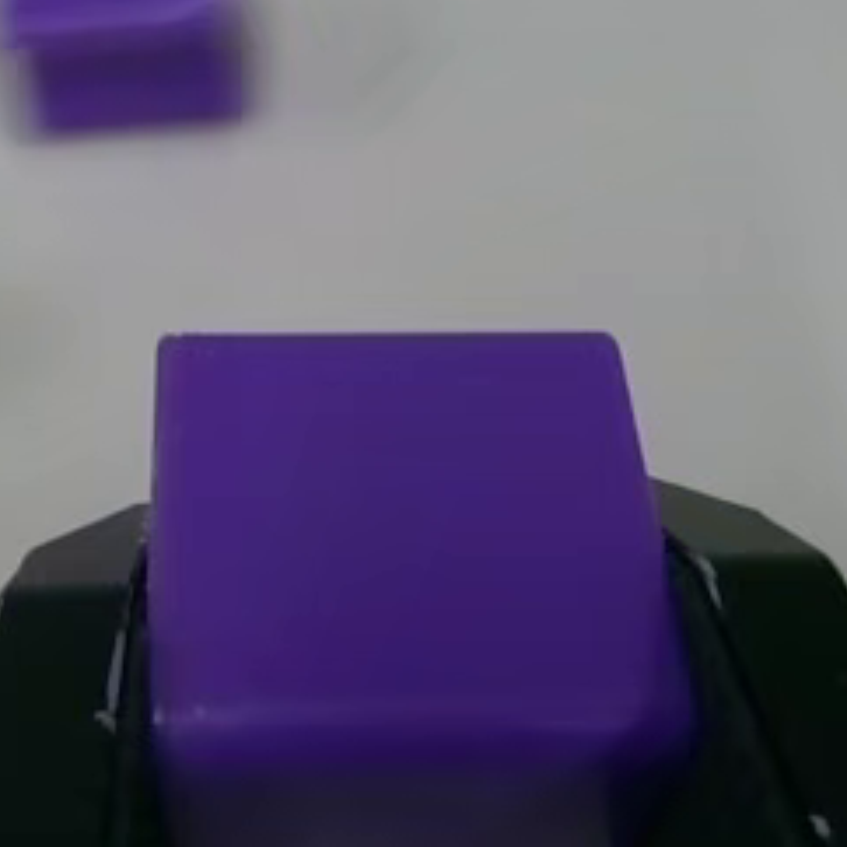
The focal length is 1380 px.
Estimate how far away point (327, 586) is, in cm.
7.5
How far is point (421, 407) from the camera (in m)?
0.082
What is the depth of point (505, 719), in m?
0.070
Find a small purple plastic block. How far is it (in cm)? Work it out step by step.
Location: (425, 705)
Edge pixels: (148, 630), (669, 614)
Size in the image = √((669 - 148)² + (630 - 614)²) = 521 px
True size ≈ 2.8 cm
Depth = focal length × true size / size in the image = 1380 × 2.8 / 521 = 7.4 cm
